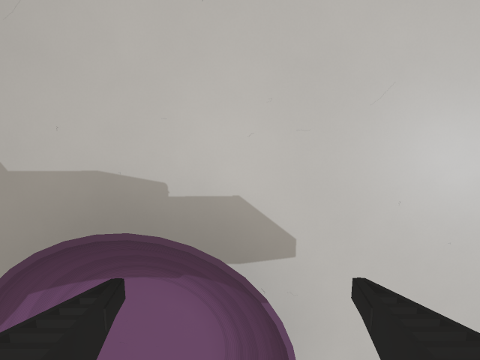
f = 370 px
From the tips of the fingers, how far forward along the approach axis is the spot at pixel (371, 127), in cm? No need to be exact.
I'd say 3 cm.
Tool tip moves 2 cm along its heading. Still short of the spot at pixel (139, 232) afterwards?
Yes.
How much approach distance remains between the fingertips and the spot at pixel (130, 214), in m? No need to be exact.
0.03 m or so.
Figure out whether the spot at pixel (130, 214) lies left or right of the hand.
I'd say left.
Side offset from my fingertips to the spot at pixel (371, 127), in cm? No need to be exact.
Something like 6 cm to the right.
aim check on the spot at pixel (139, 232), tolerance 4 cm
No.
